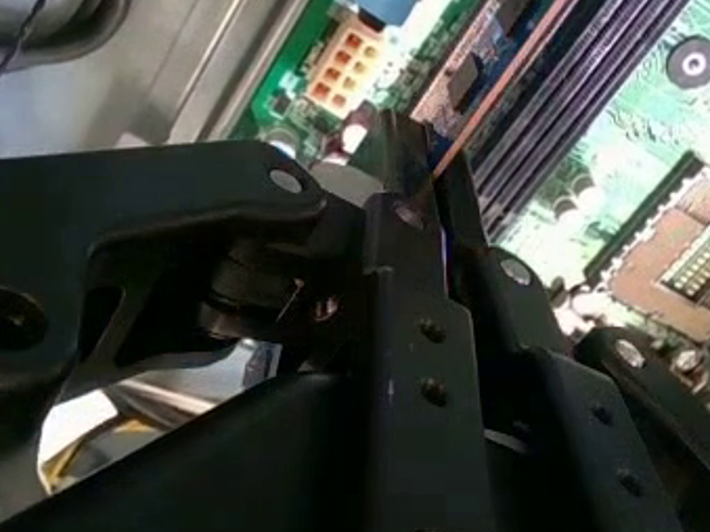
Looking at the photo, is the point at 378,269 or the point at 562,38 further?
the point at 562,38

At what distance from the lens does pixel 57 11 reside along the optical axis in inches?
7.54

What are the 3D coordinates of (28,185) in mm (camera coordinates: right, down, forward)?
(-33, -8, 83)

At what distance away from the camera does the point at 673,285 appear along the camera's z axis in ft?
0.70

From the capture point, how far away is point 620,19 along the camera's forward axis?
0.560 feet

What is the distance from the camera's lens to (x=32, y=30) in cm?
19.3

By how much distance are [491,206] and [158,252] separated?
4.63 inches

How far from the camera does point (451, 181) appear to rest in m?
0.14

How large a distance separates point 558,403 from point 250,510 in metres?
0.04

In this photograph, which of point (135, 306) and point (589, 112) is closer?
point (135, 306)

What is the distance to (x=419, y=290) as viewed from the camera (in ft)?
0.33

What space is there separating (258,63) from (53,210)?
0.12 meters

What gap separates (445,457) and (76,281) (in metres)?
0.04

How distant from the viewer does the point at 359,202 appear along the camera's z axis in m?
0.13

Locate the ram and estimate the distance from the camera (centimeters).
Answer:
[545, 7], 16.1 centimeters

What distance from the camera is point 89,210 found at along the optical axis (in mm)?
85

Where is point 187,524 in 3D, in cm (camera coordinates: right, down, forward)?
(-1.3, 2.0, 6.7)

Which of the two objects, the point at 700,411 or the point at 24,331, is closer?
the point at 24,331
